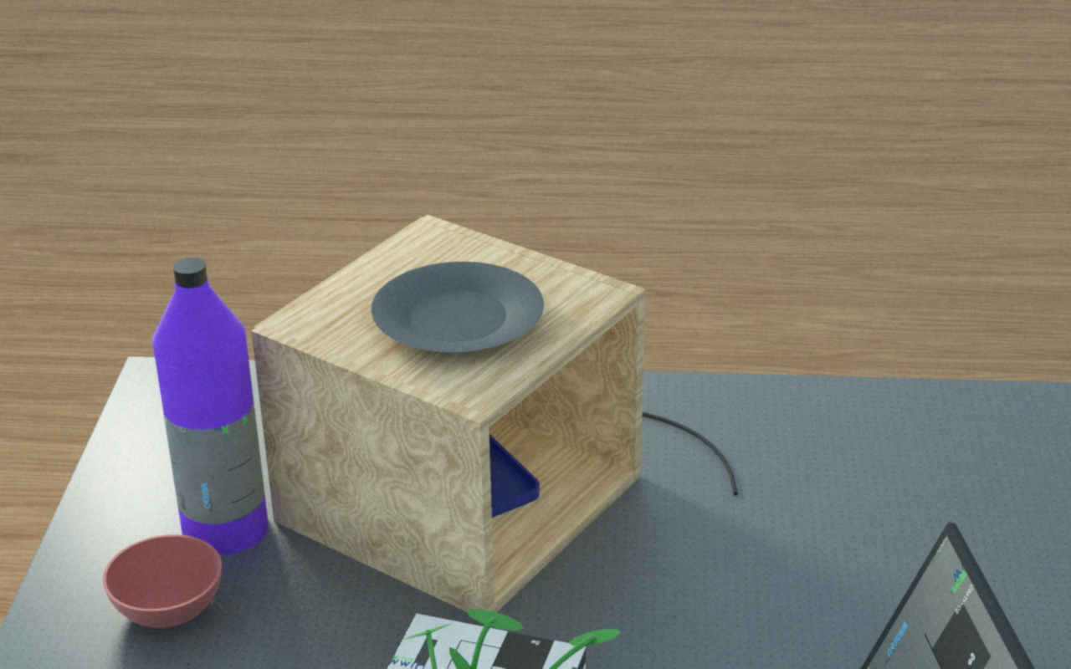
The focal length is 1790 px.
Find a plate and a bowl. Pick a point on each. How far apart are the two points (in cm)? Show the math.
Plate: at (457, 306), depth ≈ 173.8 cm
Bowl: at (163, 579), depth ≈ 175.0 cm
Difference across the image ≈ 39.2 cm
Depth difference = 175.0 − 173.8 = 1.2 cm
Total distance = √(difference across the image² + depth difference²) = √(39.2² + 1.2²) = 39.2 cm
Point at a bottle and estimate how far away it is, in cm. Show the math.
Position in the image: (210, 415)
Edge pixels: (163, 411), (253, 400)
Apparent span = √((253 − 163)² + (411 − 400)²) = 91 px
Real span ≈ 8.6 cm
Depth = focal length × real span ÷ apparent span = 1790 × 8.6 ÷ 91 = 169.2 cm
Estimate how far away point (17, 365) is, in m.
3.69
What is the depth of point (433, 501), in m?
1.67
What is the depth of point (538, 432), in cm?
193.7
